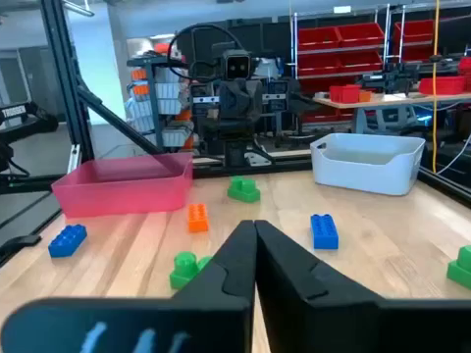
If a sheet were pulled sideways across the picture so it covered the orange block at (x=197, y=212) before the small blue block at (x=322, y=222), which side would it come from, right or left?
left

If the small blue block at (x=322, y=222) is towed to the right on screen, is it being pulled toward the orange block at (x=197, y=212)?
no

